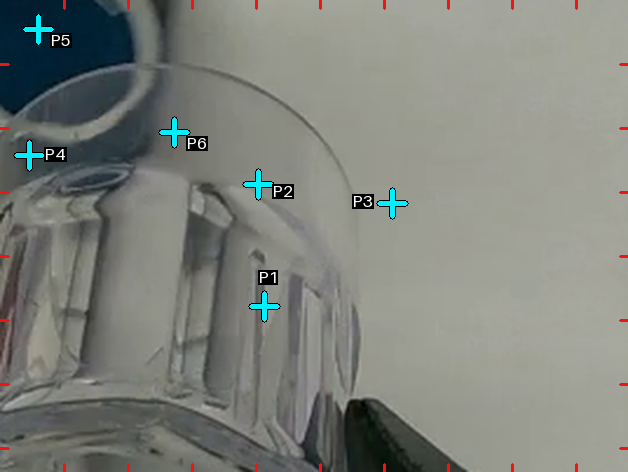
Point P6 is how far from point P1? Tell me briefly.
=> Somewhere around 3.6 cm.
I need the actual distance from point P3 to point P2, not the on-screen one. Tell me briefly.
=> Best guess: 31.7 cm.
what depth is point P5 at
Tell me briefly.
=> Roughly 30.0 cm from the viewpoint.
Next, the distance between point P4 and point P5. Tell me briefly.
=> About 17.1 cm.
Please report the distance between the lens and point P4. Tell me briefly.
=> Approximately 14.5 cm.
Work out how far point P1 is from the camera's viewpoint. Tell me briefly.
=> Approximately 12.9 cm.
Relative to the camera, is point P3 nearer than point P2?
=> no
